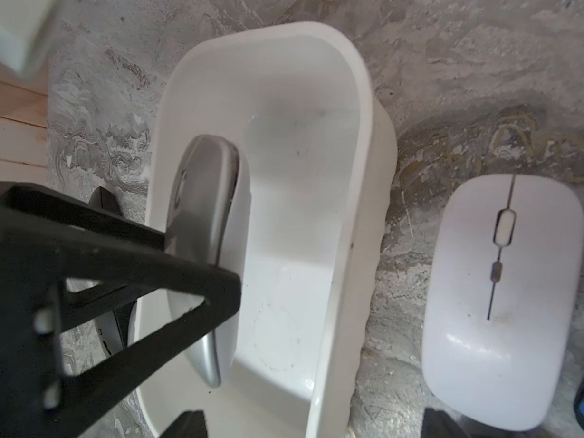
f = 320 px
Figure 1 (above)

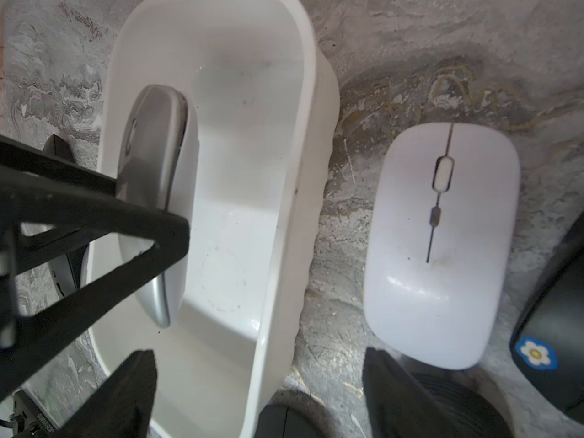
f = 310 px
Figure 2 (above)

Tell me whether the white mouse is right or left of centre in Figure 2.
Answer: Right
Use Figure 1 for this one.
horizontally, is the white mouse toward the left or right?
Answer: Right
